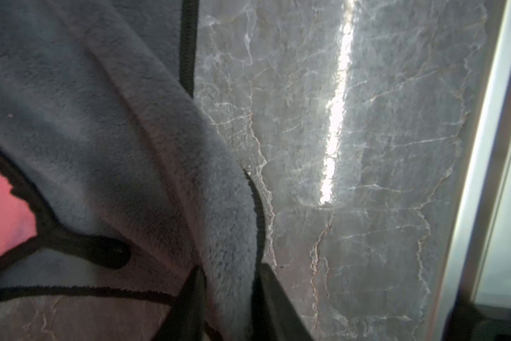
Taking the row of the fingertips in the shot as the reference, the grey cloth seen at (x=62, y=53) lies above it.
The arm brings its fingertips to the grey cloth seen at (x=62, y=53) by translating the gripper 0.088 m left, 0.087 m up and 0.054 m forward.
